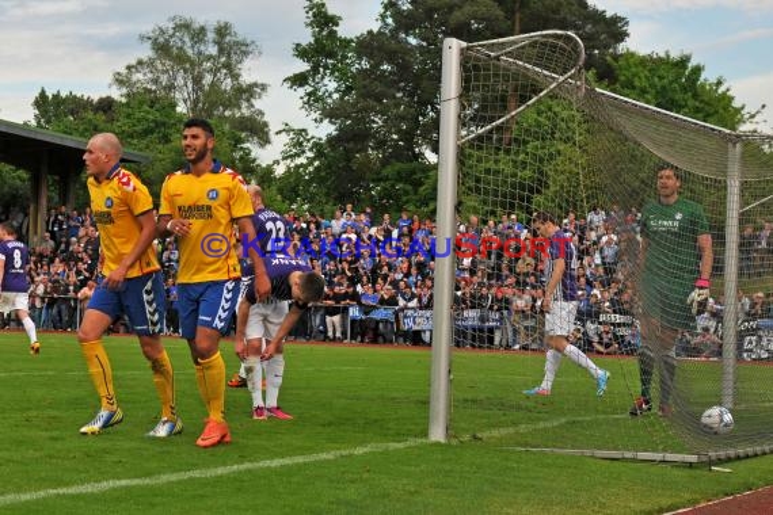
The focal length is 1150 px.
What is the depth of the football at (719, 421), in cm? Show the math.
Endpoints: (700, 419), (734, 419)
Physical size ≈ 29.1 cm
Size in pixels = 734 - 700 = 34 px
Depth = focal length * physical size / size in pixels = 1150 * 29.1 / 34 = 984.3 cm
